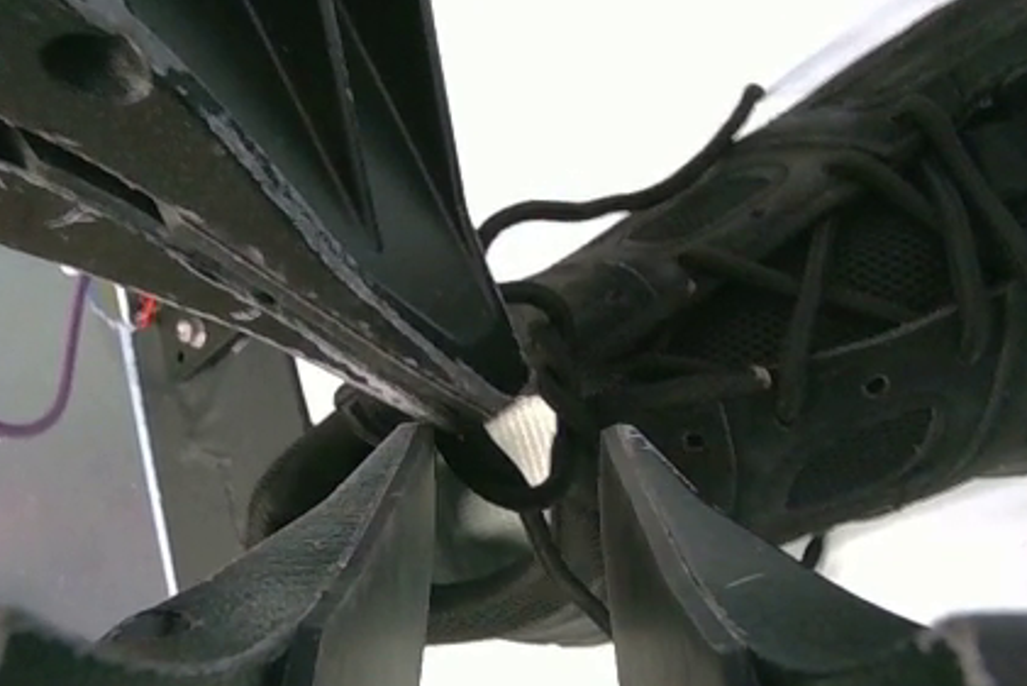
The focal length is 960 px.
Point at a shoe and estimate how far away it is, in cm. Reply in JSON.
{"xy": [1003, 255], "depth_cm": 15.1}
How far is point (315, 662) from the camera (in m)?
0.064
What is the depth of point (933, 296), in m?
0.157
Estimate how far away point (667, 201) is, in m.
0.204
